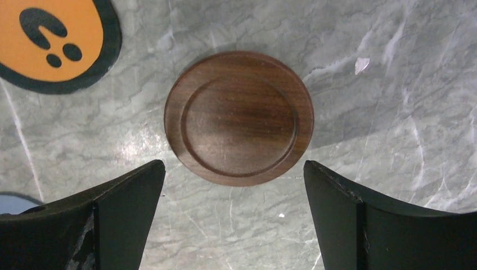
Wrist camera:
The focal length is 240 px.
(1) The black-and-orange coaster seen at (60,36) stays put; if you carried the dark brown coaster seen at (239,119) there, would you move it right or left across the image?
Solution: left
(2) Taking the black-and-orange coaster seen at (60,36) as the starting point, is the dark brown coaster seen at (239,119) up or down in the frame?
Solution: down
